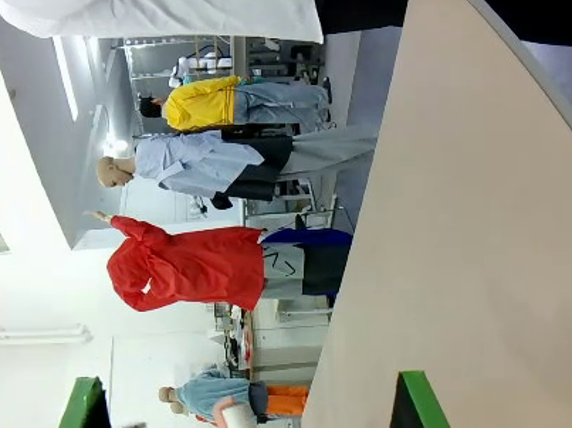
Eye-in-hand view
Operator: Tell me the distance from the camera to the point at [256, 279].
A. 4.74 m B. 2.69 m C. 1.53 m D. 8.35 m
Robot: B
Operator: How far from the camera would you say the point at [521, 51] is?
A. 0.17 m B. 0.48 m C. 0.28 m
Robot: C
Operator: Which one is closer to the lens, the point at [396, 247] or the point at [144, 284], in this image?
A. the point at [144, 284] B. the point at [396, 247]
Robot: B
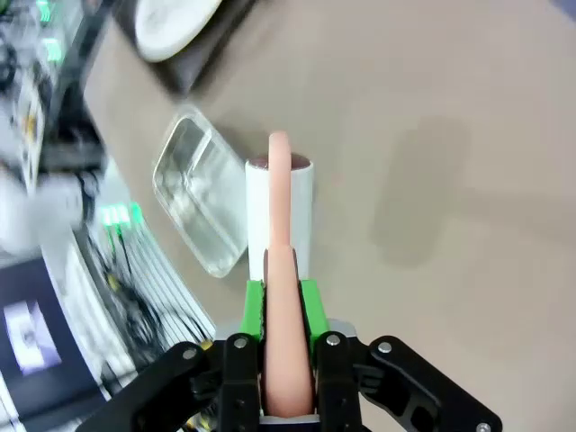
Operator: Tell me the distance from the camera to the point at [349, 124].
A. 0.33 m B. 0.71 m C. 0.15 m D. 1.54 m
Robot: A
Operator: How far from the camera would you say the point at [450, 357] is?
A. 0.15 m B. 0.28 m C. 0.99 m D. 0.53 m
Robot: B
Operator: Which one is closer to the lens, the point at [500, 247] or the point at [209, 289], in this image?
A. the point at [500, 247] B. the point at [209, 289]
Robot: A
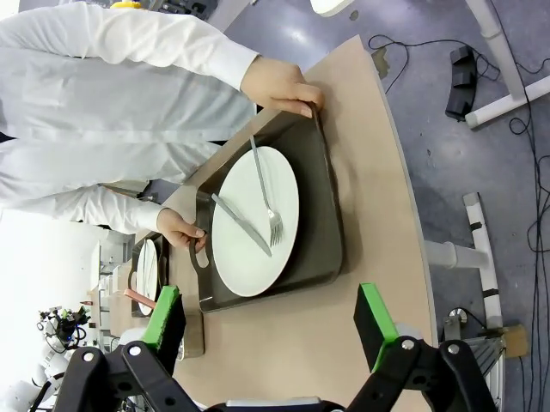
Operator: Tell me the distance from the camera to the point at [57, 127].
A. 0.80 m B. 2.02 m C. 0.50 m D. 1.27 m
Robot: C
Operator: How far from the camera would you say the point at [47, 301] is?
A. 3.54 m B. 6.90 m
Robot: A
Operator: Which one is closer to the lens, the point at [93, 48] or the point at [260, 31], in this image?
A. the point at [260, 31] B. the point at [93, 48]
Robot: B
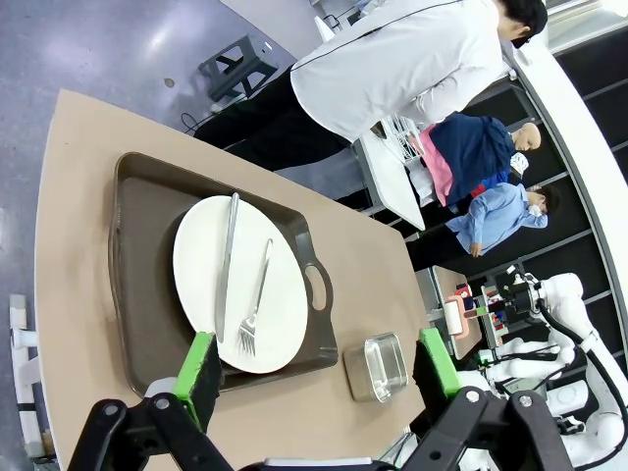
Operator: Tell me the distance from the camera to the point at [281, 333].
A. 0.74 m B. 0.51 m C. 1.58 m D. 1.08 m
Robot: B
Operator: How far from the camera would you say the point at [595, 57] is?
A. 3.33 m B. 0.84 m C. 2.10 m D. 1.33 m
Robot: A
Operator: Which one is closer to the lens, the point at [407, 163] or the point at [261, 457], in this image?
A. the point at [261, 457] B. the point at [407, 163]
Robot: A
